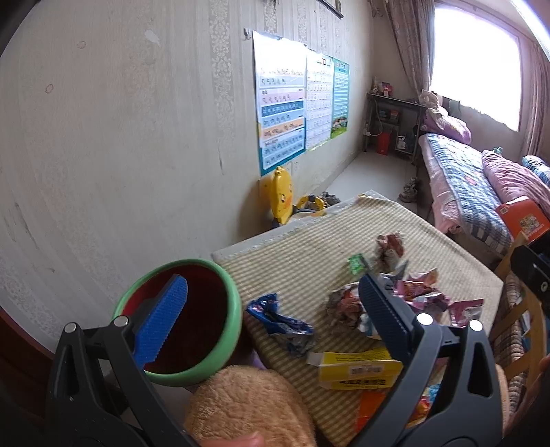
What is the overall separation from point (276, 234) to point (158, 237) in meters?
0.339

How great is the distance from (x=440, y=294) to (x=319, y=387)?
0.751 ft

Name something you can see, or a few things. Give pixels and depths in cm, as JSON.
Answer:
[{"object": "blue wrapper", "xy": [278, 318], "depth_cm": 28.5}, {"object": "yellow packet", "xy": [358, 369], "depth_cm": 19.2}, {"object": "silver-red ball", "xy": [343, 302], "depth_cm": 27.0}, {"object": "green-rimmed red bin", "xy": [191, 326], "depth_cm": 40.5}, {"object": "striped cloth", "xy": [310, 254], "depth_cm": 43.5}, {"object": "yellow duck toy", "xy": [281, 199], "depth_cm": 87.5}]

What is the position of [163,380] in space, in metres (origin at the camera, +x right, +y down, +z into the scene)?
(-0.149, 0.222, 0.192)

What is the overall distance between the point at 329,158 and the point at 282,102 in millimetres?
778

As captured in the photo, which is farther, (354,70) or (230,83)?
(354,70)

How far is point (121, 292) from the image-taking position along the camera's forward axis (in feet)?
1.512

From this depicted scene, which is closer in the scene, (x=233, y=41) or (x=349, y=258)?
(x=349, y=258)

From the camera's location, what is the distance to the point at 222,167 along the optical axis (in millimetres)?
672

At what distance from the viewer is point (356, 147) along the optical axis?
2.076m

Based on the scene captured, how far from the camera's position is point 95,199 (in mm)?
352

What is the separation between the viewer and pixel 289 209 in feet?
3.256

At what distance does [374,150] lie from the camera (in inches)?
92.20

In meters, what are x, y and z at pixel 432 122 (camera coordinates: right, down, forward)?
(1.637, -0.962, 1.570)

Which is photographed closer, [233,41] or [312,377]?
[312,377]

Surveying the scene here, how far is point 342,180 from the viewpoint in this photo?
1714mm

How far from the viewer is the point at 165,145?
0.470 meters

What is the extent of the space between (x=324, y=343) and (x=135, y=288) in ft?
1.190
